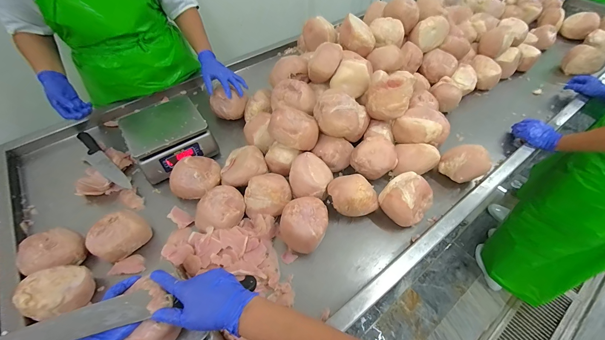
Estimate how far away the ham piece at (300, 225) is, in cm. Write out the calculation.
Opposite edges: (304, 196), (304, 254)
True size ≈ 14.6 cm
Size in pixels = 254 − 196 = 58 px
Focal length ≈ 270 px
Depth = focal length × true size / size in pixels = 270 × 14.6 / 58 = 68.0 cm
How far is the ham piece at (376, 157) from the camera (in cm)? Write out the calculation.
Opposite edges: (350, 159), (397, 159)
True size ≈ 13.9 cm
Size in pixels = 397 − 350 = 47 px
Depth = focal length × true size / size in pixels = 270 × 13.9 / 47 = 79.9 cm
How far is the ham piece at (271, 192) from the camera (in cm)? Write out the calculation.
Opposite edges: (244, 196), (292, 195)
True size ≈ 13.0 cm
Size in pixels = √((292 − 244)² + (196 − 195)²) = 48 px
Depth = focal length × true size / size in pixels = 270 × 13.0 / 48 = 73.1 cm
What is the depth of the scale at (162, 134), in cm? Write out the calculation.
Opposite edges: (130, 156), (205, 120)
True size ≈ 26.1 cm
Size in pixels = √((205 − 130)² + (156 − 120)²) = 83 px
Depth = focal length × true size / size in pixels = 270 × 26.1 / 83 = 84.9 cm
